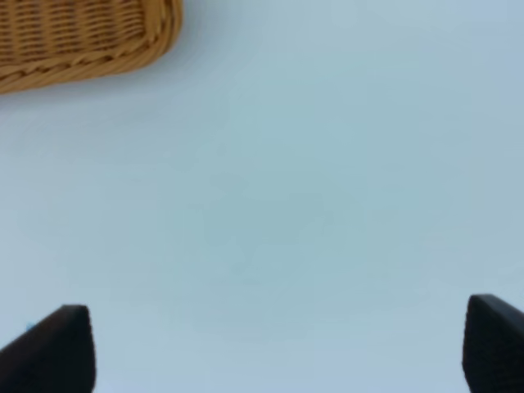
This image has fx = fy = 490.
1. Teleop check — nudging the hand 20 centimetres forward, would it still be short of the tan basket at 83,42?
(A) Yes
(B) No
A
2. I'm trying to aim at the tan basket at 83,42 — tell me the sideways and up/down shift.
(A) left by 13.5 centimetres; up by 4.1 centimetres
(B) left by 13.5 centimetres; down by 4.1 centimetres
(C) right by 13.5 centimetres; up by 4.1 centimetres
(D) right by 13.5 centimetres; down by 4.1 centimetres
A
